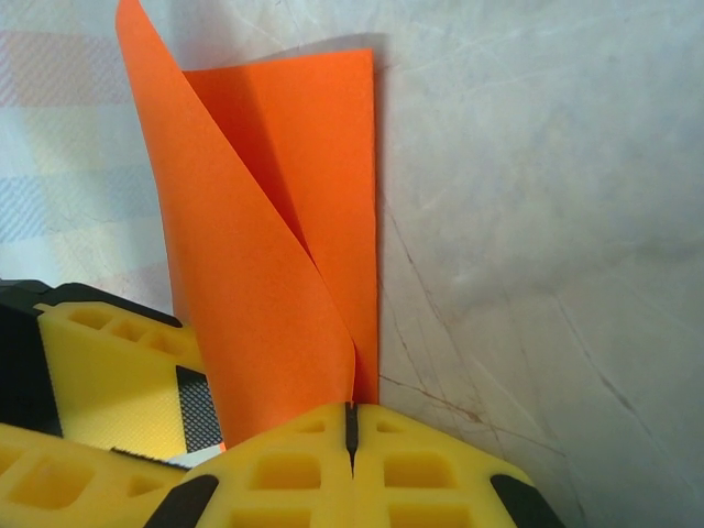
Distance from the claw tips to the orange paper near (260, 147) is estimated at six centimetres.
